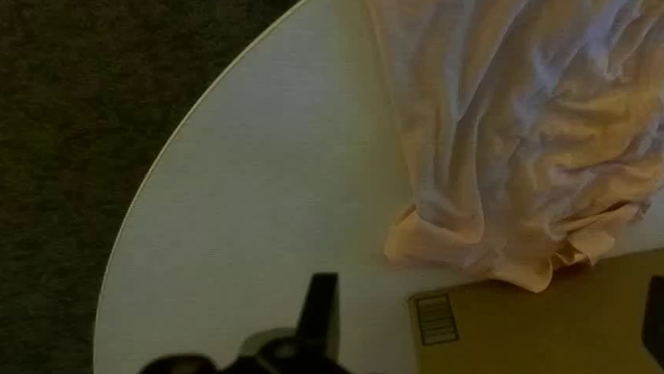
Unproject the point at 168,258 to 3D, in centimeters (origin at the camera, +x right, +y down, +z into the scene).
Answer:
(-17.9, 7.9, 64.7)

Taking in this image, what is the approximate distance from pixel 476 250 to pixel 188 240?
1.022 feet

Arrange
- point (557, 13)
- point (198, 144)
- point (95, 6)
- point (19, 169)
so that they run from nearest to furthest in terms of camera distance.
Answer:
point (557, 13), point (198, 144), point (95, 6), point (19, 169)

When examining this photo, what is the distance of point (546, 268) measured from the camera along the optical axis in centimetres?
61.3

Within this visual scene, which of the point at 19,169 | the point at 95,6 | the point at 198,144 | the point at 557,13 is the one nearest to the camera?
the point at 557,13

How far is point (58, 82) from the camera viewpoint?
134.1 cm

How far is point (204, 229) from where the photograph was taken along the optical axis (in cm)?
62.8

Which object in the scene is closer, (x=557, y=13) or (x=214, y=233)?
(x=557, y=13)

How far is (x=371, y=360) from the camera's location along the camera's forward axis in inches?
27.86

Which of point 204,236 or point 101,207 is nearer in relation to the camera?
point 204,236

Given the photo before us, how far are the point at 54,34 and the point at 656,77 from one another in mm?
1200

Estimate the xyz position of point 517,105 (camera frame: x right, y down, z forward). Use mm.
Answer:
(178, -78, 537)

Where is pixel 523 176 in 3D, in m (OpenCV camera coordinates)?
(0.197, -0.011, 0.573)

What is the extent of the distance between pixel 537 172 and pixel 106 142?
111.4cm

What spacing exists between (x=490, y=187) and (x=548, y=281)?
0.427 ft

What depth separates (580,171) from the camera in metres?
0.569

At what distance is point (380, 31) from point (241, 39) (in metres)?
0.820

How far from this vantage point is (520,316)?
58.1 cm

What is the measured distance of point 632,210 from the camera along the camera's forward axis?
581 millimetres

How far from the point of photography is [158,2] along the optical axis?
4.095 ft

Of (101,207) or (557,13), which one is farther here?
(101,207)

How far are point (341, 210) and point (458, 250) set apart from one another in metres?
0.131

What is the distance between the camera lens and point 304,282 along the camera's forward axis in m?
0.655
